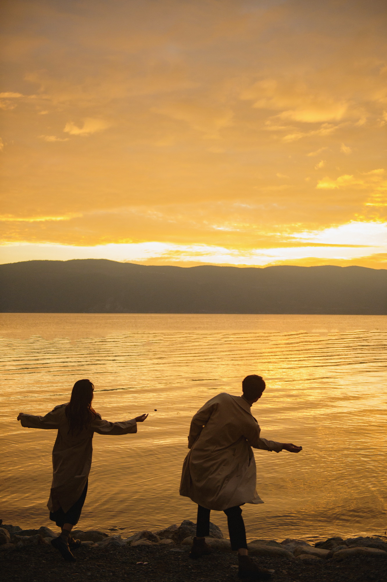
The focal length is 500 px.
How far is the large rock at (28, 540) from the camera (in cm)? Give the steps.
Opposite edges: (11, 540), (44, 540)
Physical size ≈ 36.9 cm
Apparent size = 44 − 11 = 33 px
Depth = focal length × physical size ÷ apparent size = 500 × 36.9 ÷ 33 = 559.1 cm
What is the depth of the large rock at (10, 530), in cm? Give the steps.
Opposite edges: (0, 525), (21, 530)
Physical size ≈ 28.2 cm
Apparent size = √((21 − 0)² + (530 − 525)²) = 22 px
Depth = focal length × physical size ÷ apparent size = 500 × 28.2 ÷ 22 = 640.9 cm
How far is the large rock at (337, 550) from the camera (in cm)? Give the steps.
Opposite edges: (329, 556), (348, 546)
Physical size ≈ 23.7 cm
Apparent size = √((348 − 329)² + (556 − 546)²) = 21 px
Depth = focal length × physical size ÷ apparent size = 500 × 23.7 ÷ 21 = 564.3 cm
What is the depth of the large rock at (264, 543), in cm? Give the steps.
Opposite edges: (247, 544), (281, 544)
Physical size ≈ 39.8 cm
Apparent size = 281 − 247 = 34 px
Depth = focal length × physical size ÷ apparent size = 500 × 39.8 ÷ 34 = 585.3 cm
